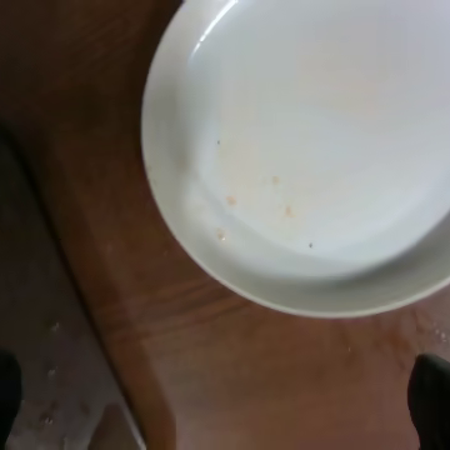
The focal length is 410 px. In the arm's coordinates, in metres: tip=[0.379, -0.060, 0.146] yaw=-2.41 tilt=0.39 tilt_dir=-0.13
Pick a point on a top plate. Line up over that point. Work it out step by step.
Top plate: at (354, 139)
Where the gripper would land: (279, 252)
Error right in the image ≈ 0.038 m
Error up in the image ≈ 0.063 m
Image right, in the arm's axes = (cos(yaw), sin(yaw)) = (cos(-2.41), sin(-2.41)) = (-0.744, -0.668)
Image up, in the arm's axes = (-sin(yaw), cos(yaw)) = (0.668, -0.744)
Move = error right * image right + error up * image up = 0.038 * (-0.744, -0.668) + 0.063 * (0.668, -0.744) = (0.014, -0.072) m
Goal = tip + move = (0.379, -0.060) + (0.014, -0.072) = (0.393, -0.132) m
Distance to move = sqrt(0.014^2 + (-0.072)^2) = 0.073 m
Lined up before moving (within 0.02 m)? 0.073 >= 0.02, so no
